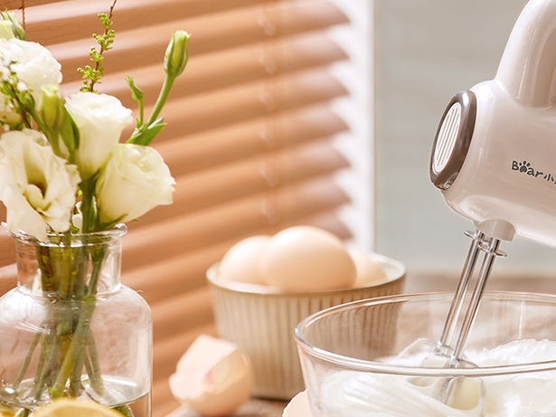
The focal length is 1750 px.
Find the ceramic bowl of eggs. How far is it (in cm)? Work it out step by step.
Location: (288, 295)
Opposite edges: (223, 338), (372, 253)
Apparent size = sqrt((372 - 223)^2 + (338 - 253)^2) = 172 px
Actual size ≈ 11.1 cm
Depth = focal length * actual size / apparent size = 1750 * 11.1 / 172 = 112.9 cm
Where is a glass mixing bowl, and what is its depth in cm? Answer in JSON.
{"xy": [479, 406], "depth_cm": 90.1}
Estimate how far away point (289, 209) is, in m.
1.467
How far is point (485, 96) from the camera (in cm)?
90.0
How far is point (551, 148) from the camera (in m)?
0.901
